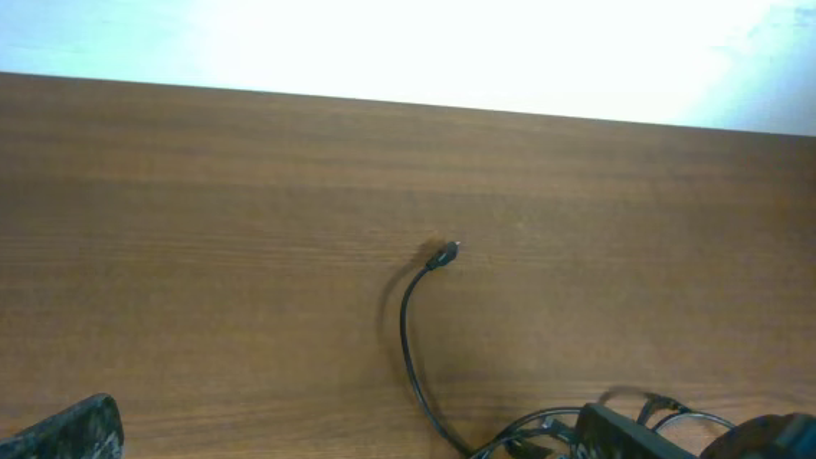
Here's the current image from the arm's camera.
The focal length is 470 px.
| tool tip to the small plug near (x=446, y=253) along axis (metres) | 0.407 |
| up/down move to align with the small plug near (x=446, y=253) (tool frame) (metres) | down by 0.154 |
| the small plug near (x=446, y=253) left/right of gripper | right |
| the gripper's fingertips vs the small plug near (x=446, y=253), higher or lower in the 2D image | lower |
